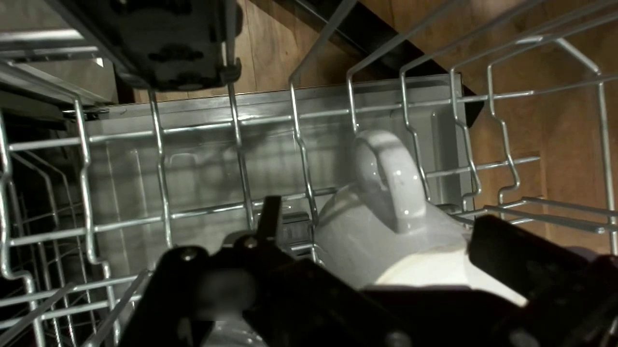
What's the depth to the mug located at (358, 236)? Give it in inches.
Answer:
7.1 in
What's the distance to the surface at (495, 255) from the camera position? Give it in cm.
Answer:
14.0 cm
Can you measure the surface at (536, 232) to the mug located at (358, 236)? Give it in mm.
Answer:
977 mm
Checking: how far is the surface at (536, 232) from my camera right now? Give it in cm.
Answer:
95.4 cm
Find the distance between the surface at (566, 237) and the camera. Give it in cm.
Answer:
97.3 cm
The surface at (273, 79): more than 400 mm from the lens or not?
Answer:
yes
